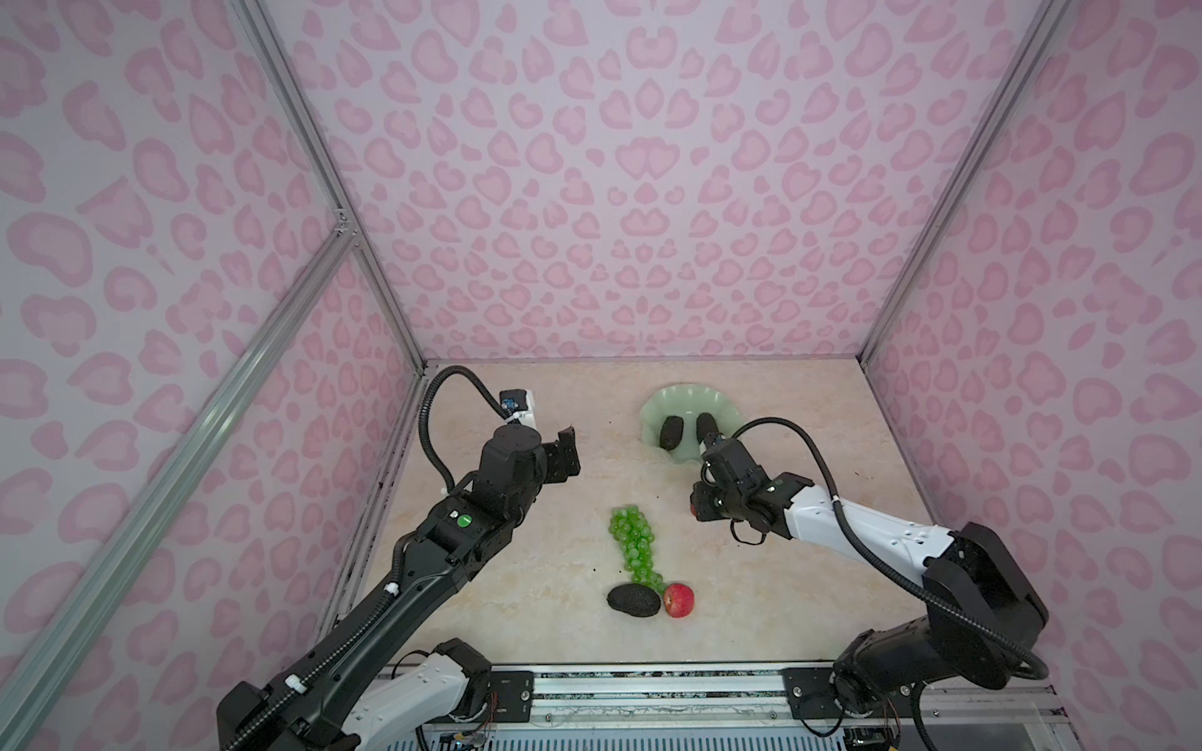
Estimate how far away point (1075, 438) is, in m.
0.717
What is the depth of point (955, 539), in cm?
47.0
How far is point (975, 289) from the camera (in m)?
0.902
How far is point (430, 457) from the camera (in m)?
0.525
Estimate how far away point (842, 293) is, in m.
1.116
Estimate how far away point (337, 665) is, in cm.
41.5
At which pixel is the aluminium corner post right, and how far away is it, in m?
(956, 186), 0.891 m
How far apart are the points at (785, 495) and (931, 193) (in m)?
0.746
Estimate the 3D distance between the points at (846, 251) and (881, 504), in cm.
54.8
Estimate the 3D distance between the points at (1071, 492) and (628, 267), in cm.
87.9
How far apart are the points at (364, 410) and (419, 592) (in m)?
0.699
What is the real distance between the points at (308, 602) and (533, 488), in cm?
56.9
